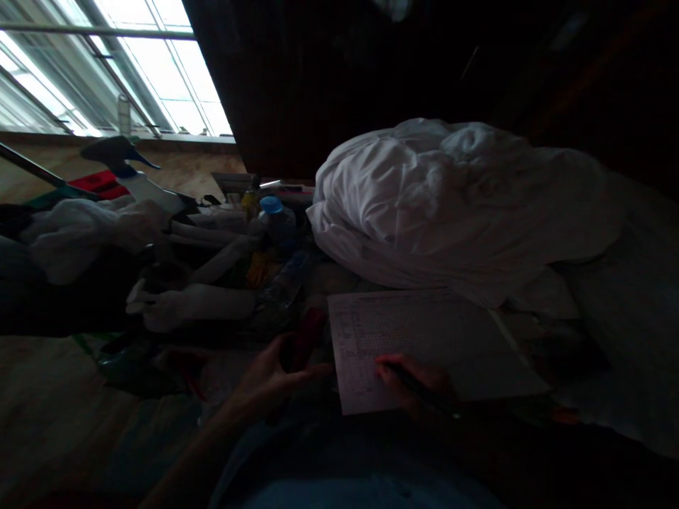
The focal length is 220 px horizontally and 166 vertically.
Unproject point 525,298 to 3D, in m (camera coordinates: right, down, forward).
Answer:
(0.344, 0.109, 0.431)

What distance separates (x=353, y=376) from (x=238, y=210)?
44.3 cm

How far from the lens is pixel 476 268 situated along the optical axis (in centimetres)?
36.3

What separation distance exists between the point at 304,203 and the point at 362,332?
40.2cm

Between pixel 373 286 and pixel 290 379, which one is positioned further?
pixel 373 286

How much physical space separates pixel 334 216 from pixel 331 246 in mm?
74

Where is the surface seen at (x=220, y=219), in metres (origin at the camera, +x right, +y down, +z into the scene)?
(-0.239, -0.094, 0.438)

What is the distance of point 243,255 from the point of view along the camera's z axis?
44.3 cm

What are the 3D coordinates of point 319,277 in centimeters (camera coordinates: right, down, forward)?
(-4.3, 6.5, 46.8)

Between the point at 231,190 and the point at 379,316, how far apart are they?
47.3 cm

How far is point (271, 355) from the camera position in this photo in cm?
27.3

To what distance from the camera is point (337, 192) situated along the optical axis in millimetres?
364

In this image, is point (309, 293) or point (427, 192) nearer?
point (427, 192)

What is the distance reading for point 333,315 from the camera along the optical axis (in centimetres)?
39.2

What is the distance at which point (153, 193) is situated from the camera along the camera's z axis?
16.44 inches

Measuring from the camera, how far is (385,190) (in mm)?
283

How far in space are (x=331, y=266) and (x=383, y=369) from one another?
0.26 metres

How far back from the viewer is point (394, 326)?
0.39m

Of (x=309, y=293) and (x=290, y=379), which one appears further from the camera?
(x=309, y=293)

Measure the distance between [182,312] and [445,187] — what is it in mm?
434

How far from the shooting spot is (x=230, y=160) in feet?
9.08
